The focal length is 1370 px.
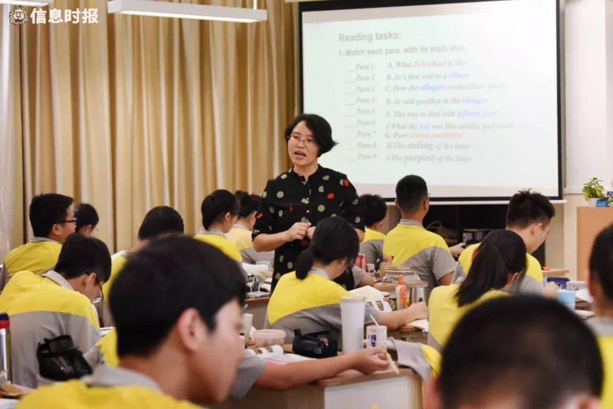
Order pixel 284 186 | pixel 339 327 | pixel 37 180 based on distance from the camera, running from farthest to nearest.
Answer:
pixel 37 180 → pixel 284 186 → pixel 339 327

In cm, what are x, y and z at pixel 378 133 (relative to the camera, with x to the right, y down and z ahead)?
(69, -68, 1303)

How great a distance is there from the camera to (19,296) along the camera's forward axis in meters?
5.39

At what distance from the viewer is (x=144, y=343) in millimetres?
2169

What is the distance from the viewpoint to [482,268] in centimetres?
509

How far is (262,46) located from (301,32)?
51 cm

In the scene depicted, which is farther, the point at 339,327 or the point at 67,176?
the point at 67,176

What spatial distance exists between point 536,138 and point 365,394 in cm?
849

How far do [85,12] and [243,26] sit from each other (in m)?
2.00

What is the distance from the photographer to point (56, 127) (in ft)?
38.6

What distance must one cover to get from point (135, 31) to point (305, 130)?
604cm

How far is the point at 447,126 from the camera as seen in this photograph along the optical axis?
1290 centimetres

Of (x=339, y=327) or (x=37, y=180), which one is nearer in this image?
(x=339, y=327)

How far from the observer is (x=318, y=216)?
21.7ft

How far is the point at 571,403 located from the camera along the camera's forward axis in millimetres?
1458

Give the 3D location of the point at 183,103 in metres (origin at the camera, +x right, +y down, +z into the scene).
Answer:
(-1.16, -0.95, 12.97)

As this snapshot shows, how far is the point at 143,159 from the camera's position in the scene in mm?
12492

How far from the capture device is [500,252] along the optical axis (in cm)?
530

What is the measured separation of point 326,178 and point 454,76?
638 cm

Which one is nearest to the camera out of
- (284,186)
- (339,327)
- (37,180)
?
(339,327)

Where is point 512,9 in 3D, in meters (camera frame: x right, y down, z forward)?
(1.90, -1.79, 12.68)

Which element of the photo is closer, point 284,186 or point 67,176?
point 284,186

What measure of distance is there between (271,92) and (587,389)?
12157 mm
